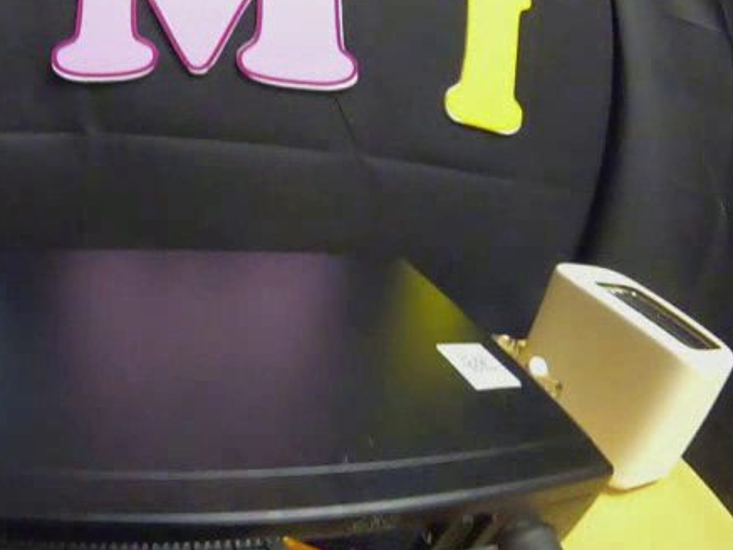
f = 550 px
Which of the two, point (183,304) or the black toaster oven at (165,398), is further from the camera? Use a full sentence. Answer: Given point (183,304) and the black toaster oven at (165,398), the farther one from the lens is point (183,304).
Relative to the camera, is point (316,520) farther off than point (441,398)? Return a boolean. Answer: false
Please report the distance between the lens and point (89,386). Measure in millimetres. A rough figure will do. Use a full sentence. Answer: From the viewpoint of this photo, point (89,386) is 176 millimetres away.
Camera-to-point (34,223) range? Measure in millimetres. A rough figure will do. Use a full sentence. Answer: Point (34,223) sits 525 millimetres from the camera.
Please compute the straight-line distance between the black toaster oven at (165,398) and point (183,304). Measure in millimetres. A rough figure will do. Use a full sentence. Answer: A straight line from the black toaster oven at (165,398) to point (183,304) would be 81 millimetres long.
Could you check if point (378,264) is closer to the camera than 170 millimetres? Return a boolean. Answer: false
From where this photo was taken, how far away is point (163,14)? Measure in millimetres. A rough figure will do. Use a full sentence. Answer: The distance between the lens and point (163,14) is 516 millimetres.
